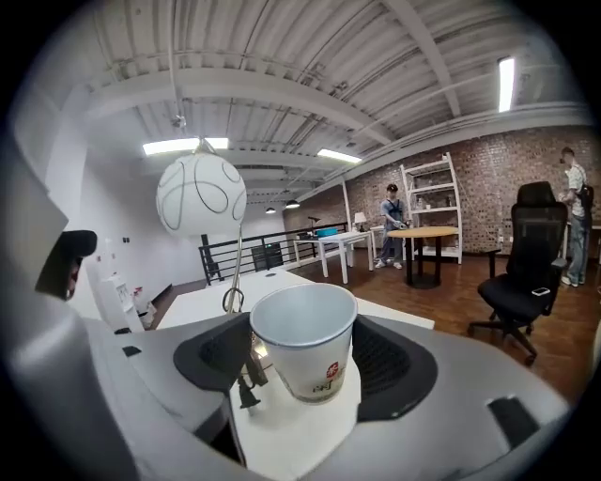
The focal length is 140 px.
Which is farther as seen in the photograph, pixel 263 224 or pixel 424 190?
pixel 263 224

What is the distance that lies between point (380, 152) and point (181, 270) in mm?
6438

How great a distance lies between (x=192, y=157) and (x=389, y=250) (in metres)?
3.040

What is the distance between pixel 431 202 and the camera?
2432 millimetres

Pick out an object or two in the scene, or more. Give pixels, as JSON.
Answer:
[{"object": "cup", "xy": [305, 351]}, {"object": "lamp globe", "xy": [202, 195]}]

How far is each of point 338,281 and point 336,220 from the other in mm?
2999

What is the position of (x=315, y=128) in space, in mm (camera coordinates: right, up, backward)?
(235, 2201, -2304)

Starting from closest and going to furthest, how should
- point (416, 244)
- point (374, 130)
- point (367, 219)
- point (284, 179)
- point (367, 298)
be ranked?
point (367, 298) → point (374, 130) → point (416, 244) → point (367, 219) → point (284, 179)

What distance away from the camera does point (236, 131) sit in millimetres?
1985

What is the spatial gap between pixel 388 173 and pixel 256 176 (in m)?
3.432

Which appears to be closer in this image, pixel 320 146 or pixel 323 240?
pixel 323 240

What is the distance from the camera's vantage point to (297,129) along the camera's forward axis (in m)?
2.290

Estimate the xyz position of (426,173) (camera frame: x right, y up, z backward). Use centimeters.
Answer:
(269.2, 148.6, -230.5)

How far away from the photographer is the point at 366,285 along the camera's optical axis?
2.002 m

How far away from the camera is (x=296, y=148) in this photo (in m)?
2.988

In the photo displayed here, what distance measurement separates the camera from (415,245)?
8.853 ft

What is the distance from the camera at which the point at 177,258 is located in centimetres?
345.6

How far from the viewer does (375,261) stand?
2.896 m
